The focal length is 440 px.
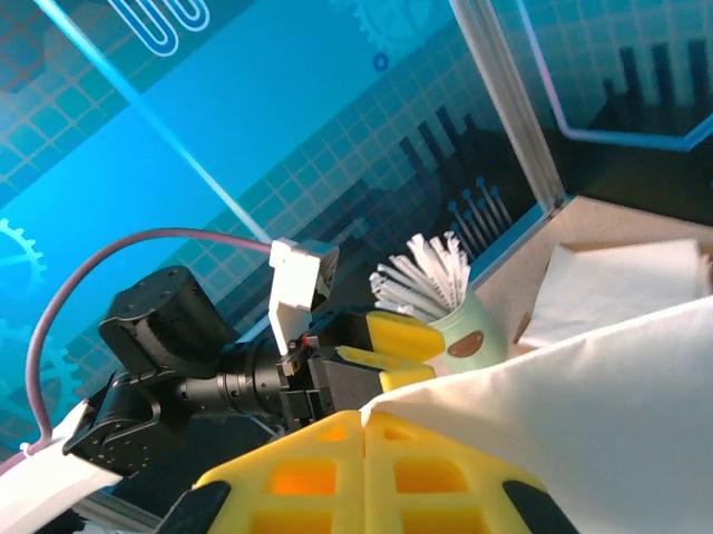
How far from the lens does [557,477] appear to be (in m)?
0.12

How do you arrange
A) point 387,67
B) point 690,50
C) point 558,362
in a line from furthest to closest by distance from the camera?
point 387,67, point 690,50, point 558,362

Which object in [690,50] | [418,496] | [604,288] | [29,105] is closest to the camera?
[418,496]

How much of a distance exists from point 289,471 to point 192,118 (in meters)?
0.64

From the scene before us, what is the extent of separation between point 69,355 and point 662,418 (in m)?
0.77

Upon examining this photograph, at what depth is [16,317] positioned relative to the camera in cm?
61.8

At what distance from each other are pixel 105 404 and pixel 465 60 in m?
0.73

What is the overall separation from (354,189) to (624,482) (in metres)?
0.67

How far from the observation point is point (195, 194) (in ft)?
2.15

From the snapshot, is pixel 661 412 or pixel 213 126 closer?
pixel 661 412

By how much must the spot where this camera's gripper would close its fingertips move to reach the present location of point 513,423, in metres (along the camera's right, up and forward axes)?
(0.037, -0.003, 0.015)

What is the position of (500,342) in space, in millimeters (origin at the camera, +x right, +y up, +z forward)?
(224, -111, 684)

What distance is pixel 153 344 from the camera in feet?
0.94

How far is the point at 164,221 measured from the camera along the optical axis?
2.138 ft

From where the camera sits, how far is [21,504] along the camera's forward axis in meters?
0.35

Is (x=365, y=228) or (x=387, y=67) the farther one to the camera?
(x=365, y=228)

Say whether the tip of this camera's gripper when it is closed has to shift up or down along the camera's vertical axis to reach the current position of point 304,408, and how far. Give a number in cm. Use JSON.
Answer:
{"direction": "down", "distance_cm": 5.3}

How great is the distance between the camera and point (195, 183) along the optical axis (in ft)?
2.13

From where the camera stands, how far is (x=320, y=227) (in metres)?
0.75

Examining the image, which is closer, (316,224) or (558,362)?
(558,362)

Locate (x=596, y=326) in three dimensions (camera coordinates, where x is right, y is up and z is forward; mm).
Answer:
(332, -77, 602)

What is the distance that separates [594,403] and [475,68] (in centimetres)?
77.4

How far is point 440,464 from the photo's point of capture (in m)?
0.07

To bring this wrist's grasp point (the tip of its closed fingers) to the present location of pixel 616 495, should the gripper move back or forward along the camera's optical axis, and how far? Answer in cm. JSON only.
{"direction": "forward", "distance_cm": 3.4}

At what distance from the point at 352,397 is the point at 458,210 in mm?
654

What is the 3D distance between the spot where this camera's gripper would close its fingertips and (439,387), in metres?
0.02

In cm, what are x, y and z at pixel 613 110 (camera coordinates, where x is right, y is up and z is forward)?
(38.5, 24.3, 65.2)
